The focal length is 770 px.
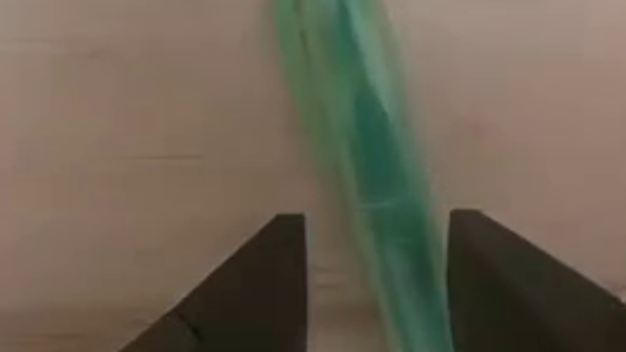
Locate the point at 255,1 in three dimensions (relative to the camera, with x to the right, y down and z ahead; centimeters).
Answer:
(-0.9, -2.6, 11.3)

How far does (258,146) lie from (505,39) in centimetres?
4.4

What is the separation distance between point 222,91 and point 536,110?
52 millimetres

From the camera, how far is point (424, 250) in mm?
122

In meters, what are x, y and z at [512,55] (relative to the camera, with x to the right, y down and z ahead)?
(0.032, -0.020, 0.124)

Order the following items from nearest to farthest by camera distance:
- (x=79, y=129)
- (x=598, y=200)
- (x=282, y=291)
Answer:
(x=282, y=291)
(x=79, y=129)
(x=598, y=200)

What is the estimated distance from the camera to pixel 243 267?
8.6 cm

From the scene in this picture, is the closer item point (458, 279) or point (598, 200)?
point (458, 279)

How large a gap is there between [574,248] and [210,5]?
7.3 centimetres

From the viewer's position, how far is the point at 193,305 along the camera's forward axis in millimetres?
76

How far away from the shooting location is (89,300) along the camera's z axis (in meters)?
0.116

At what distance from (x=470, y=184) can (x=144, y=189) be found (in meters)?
0.052

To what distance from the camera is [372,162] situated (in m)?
0.117

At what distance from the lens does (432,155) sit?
124mm

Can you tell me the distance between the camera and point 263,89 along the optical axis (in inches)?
4.58

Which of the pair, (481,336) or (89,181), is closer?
(481,336)

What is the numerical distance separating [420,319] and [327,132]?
0.033 metres

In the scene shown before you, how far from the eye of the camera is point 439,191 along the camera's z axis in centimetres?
12.5

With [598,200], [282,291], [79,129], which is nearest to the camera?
[282,291]

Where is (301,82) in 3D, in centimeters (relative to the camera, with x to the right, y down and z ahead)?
(-0.2, -1.4, 11.6)

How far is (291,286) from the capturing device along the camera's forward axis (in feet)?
0.275

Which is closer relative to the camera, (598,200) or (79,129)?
(79,129)
